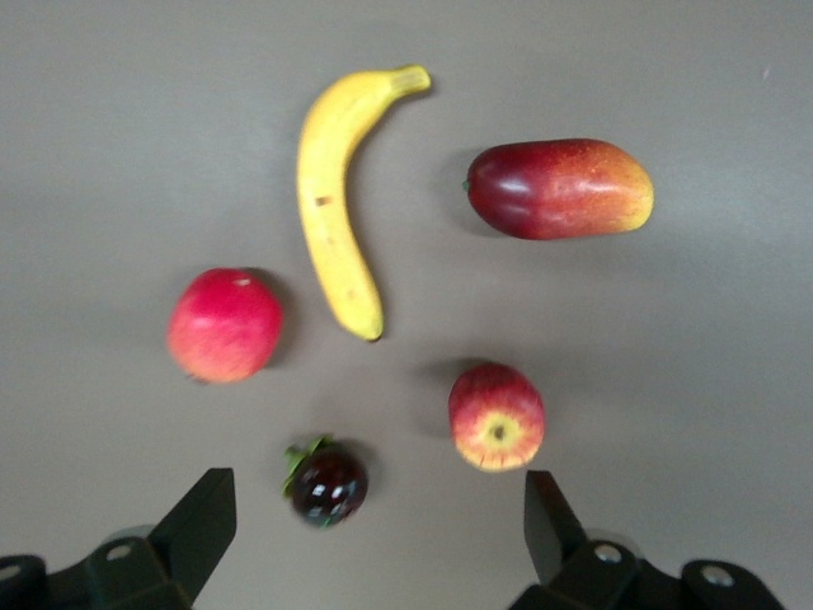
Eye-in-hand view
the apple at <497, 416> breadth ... 6.4 centimeters
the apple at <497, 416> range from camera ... 32.8 centimeters
